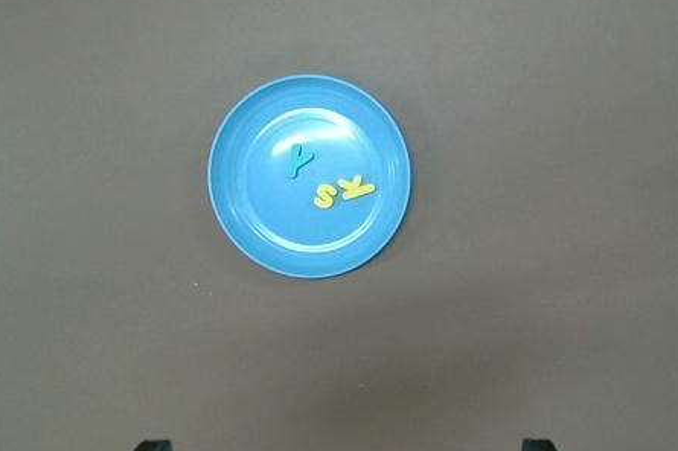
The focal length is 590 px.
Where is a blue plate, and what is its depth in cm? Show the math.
Location: (259, 220)
Edges: (207, 176), (412, 176)
Apparent size = 412 − 207 = 205 px
True size ≈ 20.0 cm
Distance = focal length × true size ÷ apparent size = 590 × 20.0 ÷ 205 = 57.6 cm
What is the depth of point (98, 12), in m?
0.579
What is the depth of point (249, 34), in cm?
58.3
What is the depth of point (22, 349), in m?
0.615
